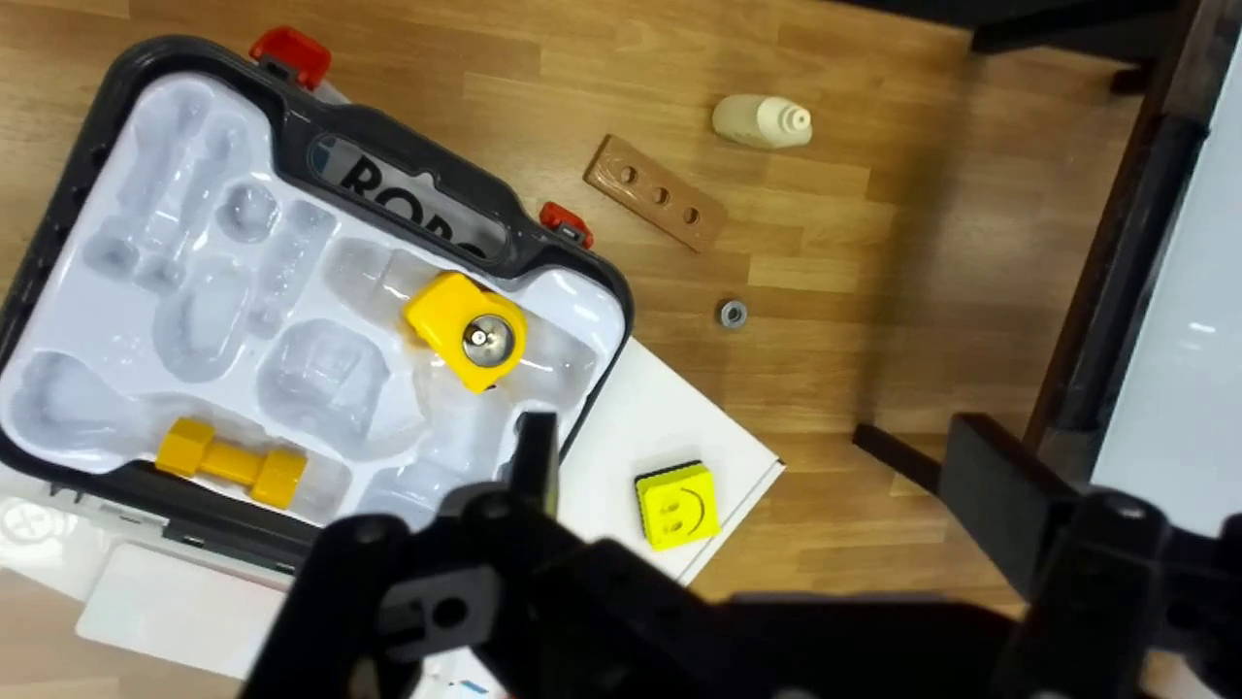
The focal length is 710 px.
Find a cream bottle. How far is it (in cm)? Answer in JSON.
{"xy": [747, 118], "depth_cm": 50.5}
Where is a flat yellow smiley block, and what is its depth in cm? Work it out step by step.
Position in the image: (679, 506)
Opposite edges: (669, 467), (688, 543)
Apparent span = √((688 − 669)² + (543 − 467)²) = 78 px
Actual span ≈ 5.6 cm
Depth = focal length × actual span ÷ apparent span = 710 × 5.6 ÷ 78 = 51.0 cm
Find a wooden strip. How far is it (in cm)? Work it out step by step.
Position in the image: (670, 216)
Opposite edges: (594, 154), (719, 234)
Apparent span = √((719 − 594)² + (234 − 154)²) = 148 px
Actual span ≈ 12.2 cm
Depth = focal length × actual span ÷ apparent span = 710 × 12.2 ÷ 148 = 58.5 cm
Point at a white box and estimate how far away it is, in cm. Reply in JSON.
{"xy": [126, 354], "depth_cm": 35.1}
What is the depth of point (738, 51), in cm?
54.8
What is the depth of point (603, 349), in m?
0.408
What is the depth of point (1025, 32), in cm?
53.2
